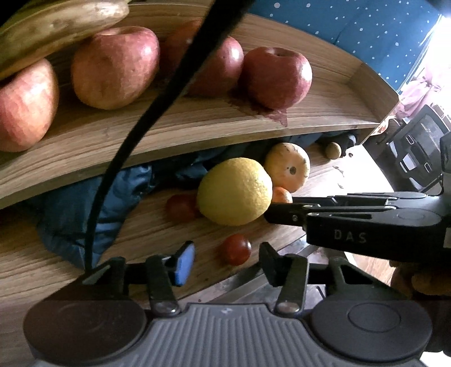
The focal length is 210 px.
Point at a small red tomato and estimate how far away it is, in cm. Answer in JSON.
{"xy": [235, 249], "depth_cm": 15.8}
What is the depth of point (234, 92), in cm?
17.7
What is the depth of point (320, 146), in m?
0.294
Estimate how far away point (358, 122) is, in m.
0.252
